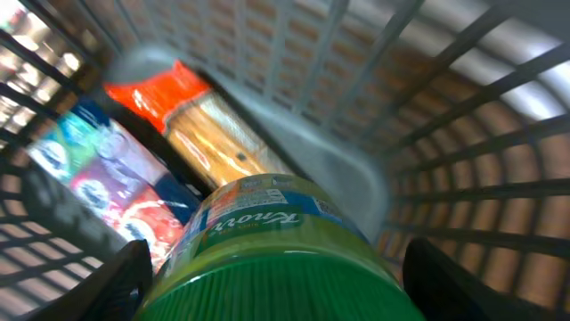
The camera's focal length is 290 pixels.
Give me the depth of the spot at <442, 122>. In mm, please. 216 mm
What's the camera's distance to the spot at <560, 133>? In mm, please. 154 mm
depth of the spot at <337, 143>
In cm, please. 32.9 cm
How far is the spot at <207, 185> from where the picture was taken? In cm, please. 28.9 cm
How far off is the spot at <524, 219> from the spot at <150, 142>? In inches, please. 12.4 in
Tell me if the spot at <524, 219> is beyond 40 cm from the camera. no
